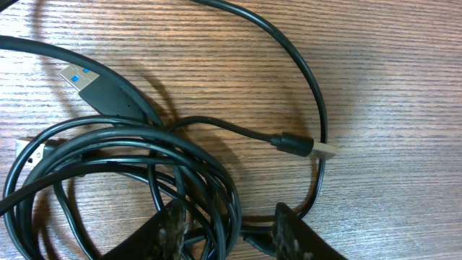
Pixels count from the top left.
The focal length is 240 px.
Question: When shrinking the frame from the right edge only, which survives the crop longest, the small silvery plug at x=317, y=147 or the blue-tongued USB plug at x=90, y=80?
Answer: the blue-tongued USB plug

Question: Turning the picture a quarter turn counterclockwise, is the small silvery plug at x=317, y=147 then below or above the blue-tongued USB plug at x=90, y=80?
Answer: above

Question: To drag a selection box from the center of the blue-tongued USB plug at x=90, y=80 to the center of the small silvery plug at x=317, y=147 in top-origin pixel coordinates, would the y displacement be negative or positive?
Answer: positive

